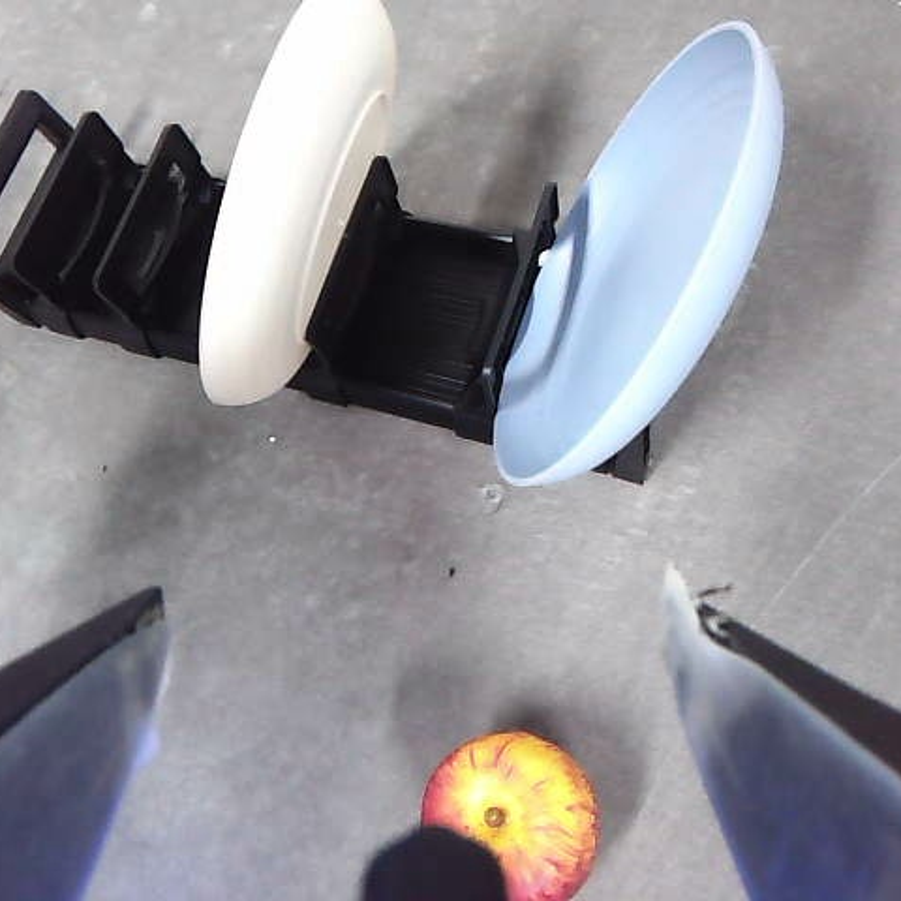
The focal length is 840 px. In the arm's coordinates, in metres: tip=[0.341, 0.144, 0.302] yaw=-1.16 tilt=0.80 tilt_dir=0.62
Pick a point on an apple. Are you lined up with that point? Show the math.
Apple: at (509, 789)
Where the gripper would land if lowered vertically: (538, 736)
Offset right in the picture: about -0.012 m
Offset up in the picture: about -0.020 m
Picture right, in the arm's axes = (cos(yaw), sin(yaw)) = (cos(-1.16), sin(-1.16)) = (0.399, -0.917)
Picture up, in the arm's axes = (-sin(yaw), cos(yaw)) = (0.917, 0.399)
Move = offset right * picture right + offset up * picture up = -0.012 * (0.399, -0.917) + (-0.020) * (0.917, 0.399) = (-0.023, 0.003) m
New position = tip + move = (0.341, 0.144) + (-0.023, 0.003) = (0.318, 0.147) m
Length of the move = sqrt((-0.023)^2 + 0.003^2) = 0.023 m
Lined up (within 0.02 m)? 0.023 >= 0.02, so no
